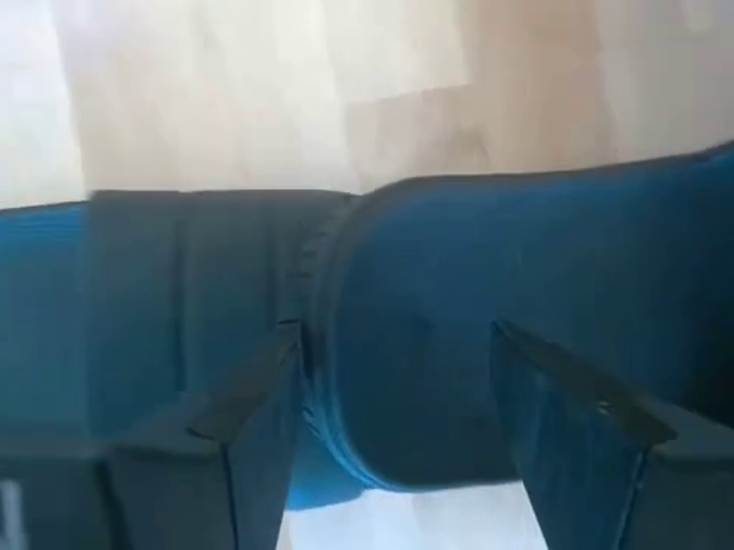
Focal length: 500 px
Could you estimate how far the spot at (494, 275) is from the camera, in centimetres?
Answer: 13.0 cm
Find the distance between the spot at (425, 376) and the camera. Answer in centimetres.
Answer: 12.3 cm
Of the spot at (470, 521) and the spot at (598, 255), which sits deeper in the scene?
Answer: The spot at (470, 521)
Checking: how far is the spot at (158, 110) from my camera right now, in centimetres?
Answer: 17.2 cm
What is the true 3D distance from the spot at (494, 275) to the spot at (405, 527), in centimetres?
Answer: 10.8 cm
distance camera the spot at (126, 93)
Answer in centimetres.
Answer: 17.1 cm
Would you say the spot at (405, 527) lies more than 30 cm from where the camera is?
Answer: Nope
